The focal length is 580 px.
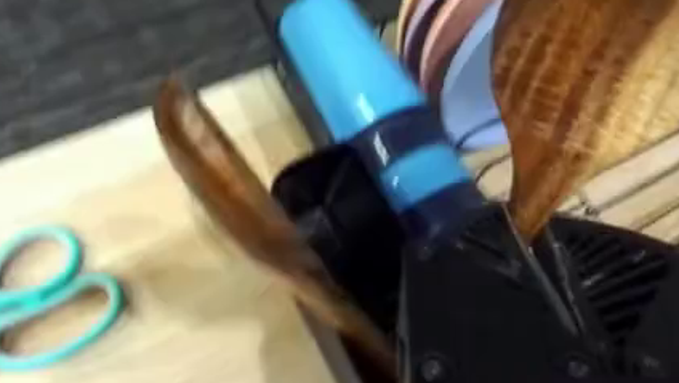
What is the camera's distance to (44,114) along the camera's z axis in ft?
3.952

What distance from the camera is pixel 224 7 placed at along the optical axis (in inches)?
54.77

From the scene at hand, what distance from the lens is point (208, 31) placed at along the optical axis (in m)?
1.357

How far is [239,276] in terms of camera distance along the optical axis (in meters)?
0.384

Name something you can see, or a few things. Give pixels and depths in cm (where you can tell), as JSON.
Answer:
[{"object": "black utensil caddy", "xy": [351, 221], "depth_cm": 30.4}, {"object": "brown wooden spoon", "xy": [615, 44]}, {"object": "blue cup", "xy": [365, 92], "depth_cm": 34.8}]

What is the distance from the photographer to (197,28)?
135.4 cm

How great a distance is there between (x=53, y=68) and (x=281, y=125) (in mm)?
999

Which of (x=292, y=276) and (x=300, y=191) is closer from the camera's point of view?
(x=292, y=276)

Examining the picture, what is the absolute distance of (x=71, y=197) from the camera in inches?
14.98

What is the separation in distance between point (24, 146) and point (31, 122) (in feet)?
0.178

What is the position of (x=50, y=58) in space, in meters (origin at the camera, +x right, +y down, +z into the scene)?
(-0.591, -0.275, 1.251)

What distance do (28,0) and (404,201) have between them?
4.105ft

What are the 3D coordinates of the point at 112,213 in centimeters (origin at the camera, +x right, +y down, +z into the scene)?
(-14.1, 1.4, 38.2)

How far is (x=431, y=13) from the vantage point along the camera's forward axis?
13.19 inches

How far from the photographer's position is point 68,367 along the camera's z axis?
1.139ft

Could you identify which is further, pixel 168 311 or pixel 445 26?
pixel 168 311

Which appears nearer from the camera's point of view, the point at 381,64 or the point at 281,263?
the point at 281,263

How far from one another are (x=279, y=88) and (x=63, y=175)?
0.505ft
